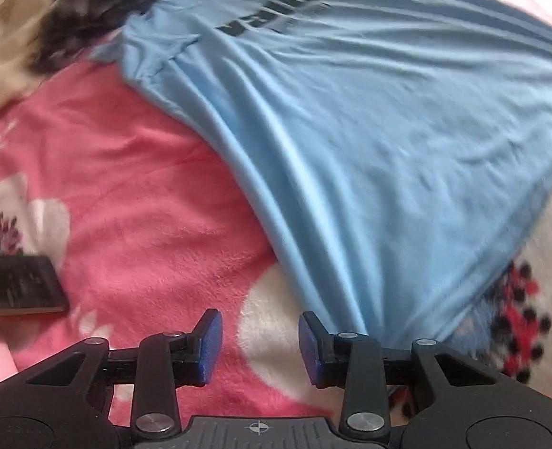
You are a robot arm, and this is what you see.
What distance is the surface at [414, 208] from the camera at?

about 23.4 centimeters

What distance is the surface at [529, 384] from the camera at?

about 17.1 centimeters

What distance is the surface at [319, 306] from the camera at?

about 21.4 centimeters

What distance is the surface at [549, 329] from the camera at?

about 18.2 centimeters

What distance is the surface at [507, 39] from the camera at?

about 28.7 centimeters

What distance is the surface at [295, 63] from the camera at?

about 31.1 centimeters

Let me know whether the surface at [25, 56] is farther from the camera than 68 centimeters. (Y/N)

N

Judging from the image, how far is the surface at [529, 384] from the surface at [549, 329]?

about 4.0 centimeters

